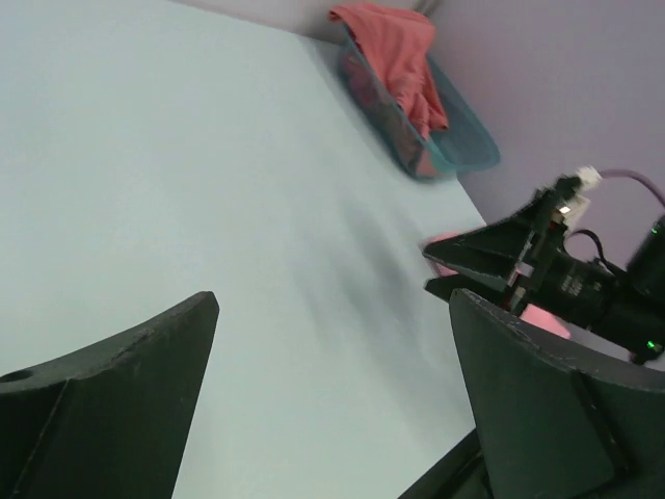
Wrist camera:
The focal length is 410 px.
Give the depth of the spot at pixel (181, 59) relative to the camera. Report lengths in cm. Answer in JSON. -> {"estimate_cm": 53.2}
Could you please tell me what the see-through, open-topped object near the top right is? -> It is a plastic bin.
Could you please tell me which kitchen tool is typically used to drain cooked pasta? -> A colander
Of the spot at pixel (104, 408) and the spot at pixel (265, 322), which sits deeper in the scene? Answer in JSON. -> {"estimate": "spot at pixel (265, 322)"}
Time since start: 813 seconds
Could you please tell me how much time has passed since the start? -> 813 seconds have passed since the start.
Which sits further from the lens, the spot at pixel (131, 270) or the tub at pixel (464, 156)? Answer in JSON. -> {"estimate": "tub at pixel (464, 156)"}
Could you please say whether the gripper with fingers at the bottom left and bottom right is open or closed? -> The gripper is open.
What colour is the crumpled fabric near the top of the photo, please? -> Pinkish red
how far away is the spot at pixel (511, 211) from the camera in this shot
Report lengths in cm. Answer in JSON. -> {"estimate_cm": 81.5}
